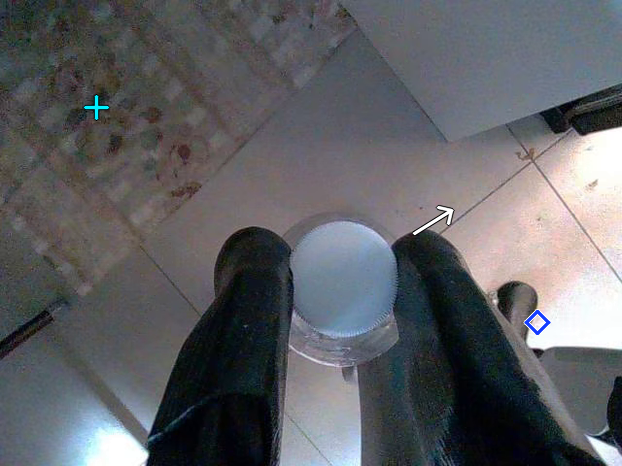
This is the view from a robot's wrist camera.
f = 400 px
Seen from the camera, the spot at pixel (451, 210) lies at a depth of 61.3cm.
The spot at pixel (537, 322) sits 62.6cm from the camera.
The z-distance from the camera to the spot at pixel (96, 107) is 61.0cm.
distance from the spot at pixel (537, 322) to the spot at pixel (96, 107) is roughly 77.9cm
